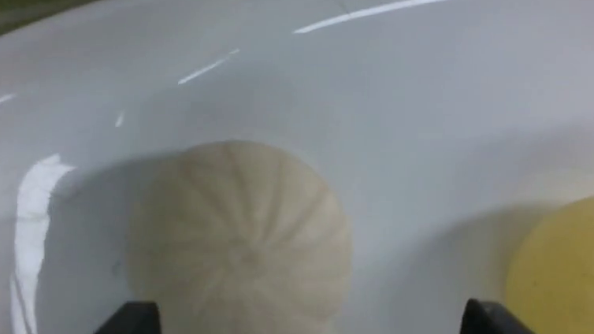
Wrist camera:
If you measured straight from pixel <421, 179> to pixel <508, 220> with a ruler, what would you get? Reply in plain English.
The Euclidean distance from pixel <421, 179> to pixel <508, 220> measures 2.7 centimetres.
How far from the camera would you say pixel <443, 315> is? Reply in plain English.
The distance between the lens and pixel <443, 315> is 19.3 centimetres.
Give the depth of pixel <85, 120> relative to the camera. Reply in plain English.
Measured from the camera, pixel <85, 120> is 16.7 centimetres away.
